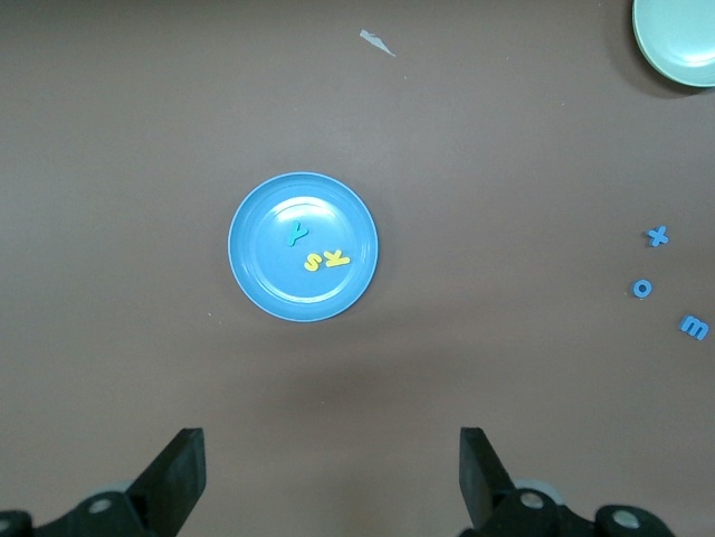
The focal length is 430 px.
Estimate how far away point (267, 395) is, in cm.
61.7
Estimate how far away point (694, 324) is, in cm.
61.0
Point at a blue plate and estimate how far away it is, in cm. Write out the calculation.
Position in the image: (260, 286)
Opposite edges: (228, 247), (378, 247)
Size in pixels = 378 - 228 = 150 px
True size ≈ 19.8 cm
Distance from the camera = focal length * true size / size in pixels = 430 * 19.8 / 150 = 56.8 cm
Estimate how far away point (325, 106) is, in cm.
57.3
